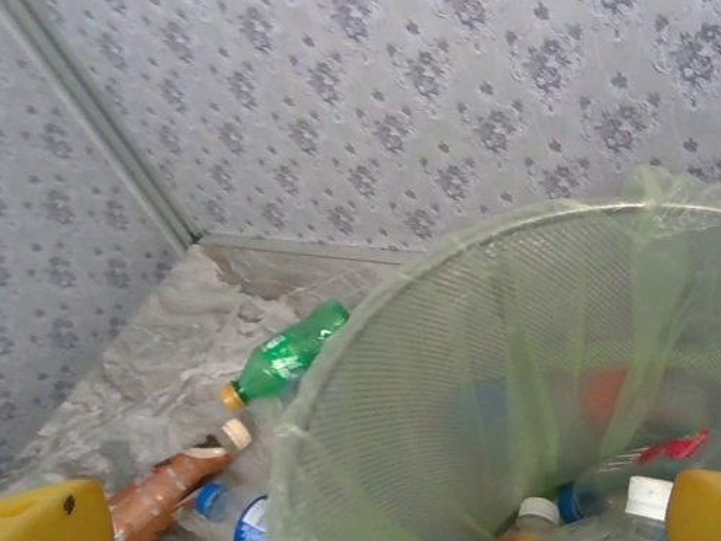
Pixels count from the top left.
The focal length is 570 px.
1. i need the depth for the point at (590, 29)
Around 17.7 inches.
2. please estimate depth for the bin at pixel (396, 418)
Around 11.6 inches.
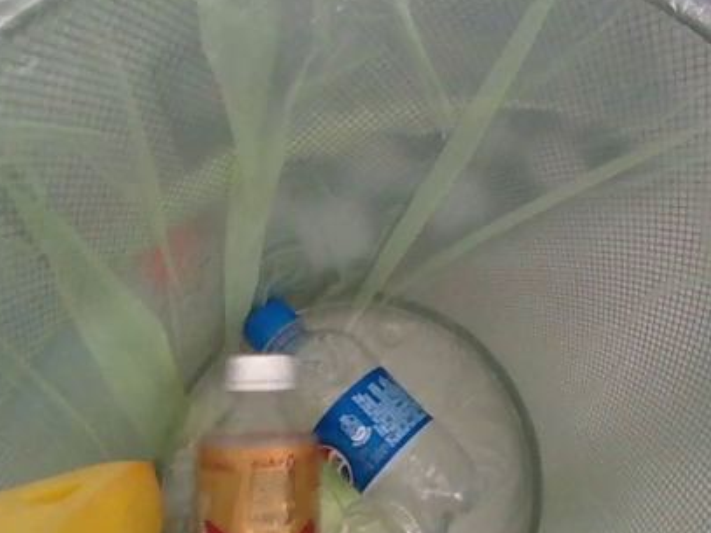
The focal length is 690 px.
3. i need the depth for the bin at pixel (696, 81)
Around 7.8 inches.
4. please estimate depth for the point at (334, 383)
Around 16.2 inches.
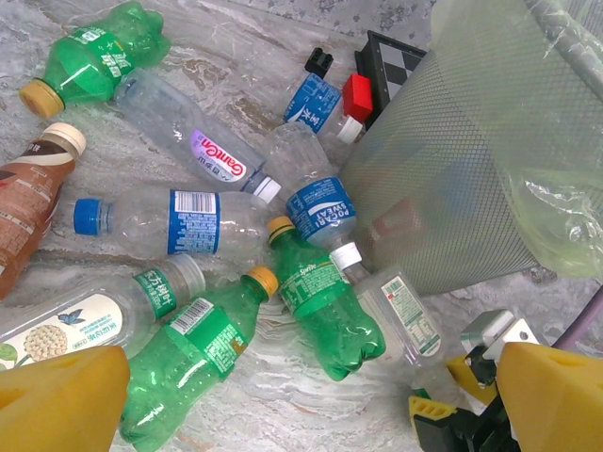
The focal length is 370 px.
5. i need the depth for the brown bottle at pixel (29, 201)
Around 10.6 inches.
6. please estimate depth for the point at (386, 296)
Around 13.7 inches.
